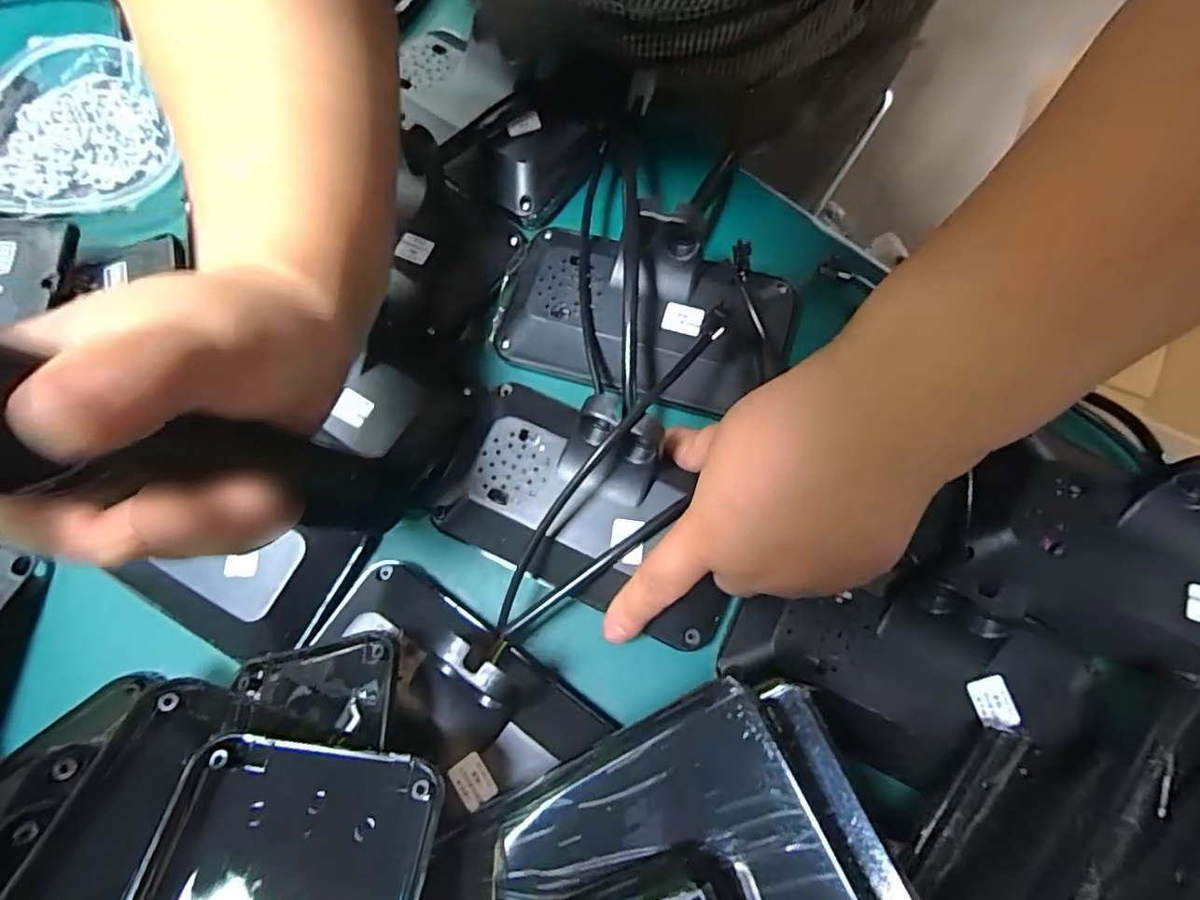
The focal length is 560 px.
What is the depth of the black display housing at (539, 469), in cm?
27.3
